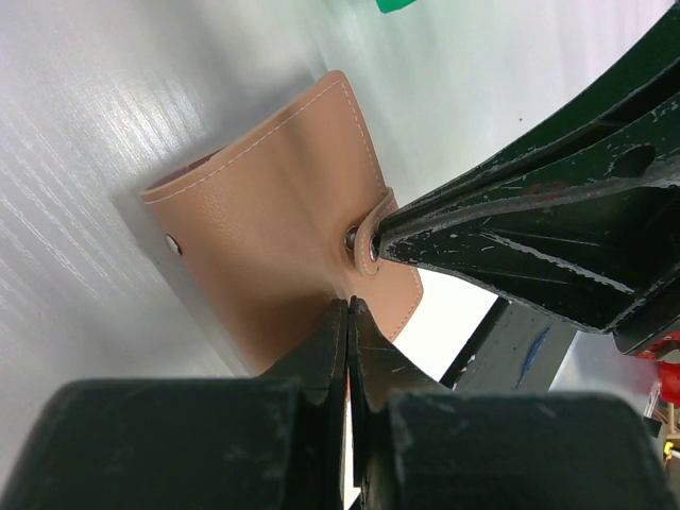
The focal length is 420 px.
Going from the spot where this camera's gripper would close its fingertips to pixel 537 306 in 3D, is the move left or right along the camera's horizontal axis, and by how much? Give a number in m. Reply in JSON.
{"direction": "right", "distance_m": 0.065}

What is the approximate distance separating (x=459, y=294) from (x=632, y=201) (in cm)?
13.1

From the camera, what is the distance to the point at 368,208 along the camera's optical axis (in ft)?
0.508

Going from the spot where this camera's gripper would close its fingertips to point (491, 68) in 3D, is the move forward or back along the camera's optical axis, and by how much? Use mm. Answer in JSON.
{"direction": "forward", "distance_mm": 83}

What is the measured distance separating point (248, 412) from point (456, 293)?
21.8 cm

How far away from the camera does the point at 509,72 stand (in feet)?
0.807

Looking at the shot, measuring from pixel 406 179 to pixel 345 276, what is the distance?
67 mm

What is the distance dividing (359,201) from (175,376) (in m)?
0.085

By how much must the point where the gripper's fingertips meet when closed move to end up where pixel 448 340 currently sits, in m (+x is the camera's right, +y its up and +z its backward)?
(0.059, -0.030, -0.090)

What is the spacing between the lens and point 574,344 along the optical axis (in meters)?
0.380

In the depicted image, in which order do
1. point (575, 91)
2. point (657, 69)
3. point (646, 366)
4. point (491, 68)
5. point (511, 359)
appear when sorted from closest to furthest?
point (657, 69) < point (491, 68) < point (511, 359) < point (575, 91) < point (646, 366)

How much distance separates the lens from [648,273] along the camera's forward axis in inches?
4.72

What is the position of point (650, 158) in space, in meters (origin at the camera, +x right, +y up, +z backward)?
(0.071, 0.022, -0.095)

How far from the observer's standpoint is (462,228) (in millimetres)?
134

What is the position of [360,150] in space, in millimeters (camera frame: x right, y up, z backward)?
(5, 37, -147)

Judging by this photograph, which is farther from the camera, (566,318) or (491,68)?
(491,68)

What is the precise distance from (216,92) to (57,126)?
0.044 meters

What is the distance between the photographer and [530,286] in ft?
0.475

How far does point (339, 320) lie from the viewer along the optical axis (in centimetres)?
11.9

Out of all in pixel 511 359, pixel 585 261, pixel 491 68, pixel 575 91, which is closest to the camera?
pixel 585 261

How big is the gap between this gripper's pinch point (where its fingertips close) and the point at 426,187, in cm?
8.7

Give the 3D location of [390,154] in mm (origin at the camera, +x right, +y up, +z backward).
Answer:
(20, 45, -185)

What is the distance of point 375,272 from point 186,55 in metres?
0.096

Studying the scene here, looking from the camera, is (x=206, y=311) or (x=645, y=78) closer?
(x=645, y=78)

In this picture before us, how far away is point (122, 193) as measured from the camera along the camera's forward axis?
0.112 meters

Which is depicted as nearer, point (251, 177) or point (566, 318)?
point (251, 177)

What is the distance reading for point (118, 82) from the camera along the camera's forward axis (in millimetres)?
108
